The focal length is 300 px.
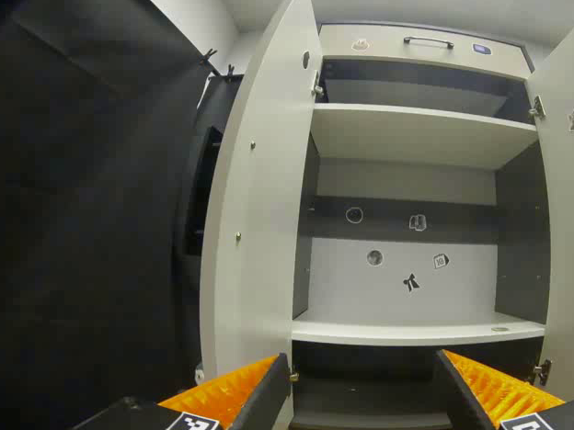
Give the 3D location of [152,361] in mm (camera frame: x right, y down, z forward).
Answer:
(-509, 541, 823)

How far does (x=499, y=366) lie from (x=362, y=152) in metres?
0.71

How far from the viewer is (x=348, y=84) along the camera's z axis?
0.69 m

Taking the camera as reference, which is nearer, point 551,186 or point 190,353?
point 551,186

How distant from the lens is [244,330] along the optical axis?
0.27 m

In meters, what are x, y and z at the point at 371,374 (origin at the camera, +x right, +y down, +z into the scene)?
(0.181, 0.447, 0.603)

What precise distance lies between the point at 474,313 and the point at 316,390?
0.48 m

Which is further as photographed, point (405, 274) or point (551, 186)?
point (405, 274)

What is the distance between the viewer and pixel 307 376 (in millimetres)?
603

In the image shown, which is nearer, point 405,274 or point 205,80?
point 405,274

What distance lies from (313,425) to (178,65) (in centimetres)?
137.6

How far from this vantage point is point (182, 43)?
1023 millimetres

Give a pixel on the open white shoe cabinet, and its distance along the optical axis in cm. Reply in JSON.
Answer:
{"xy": [419, 137], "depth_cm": 58.0}

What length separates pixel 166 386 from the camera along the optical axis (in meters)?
0.83

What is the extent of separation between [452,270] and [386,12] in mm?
2021

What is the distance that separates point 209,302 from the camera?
21.8 cm

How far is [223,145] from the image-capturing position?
250 mm

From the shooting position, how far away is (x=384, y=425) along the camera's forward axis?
356mm
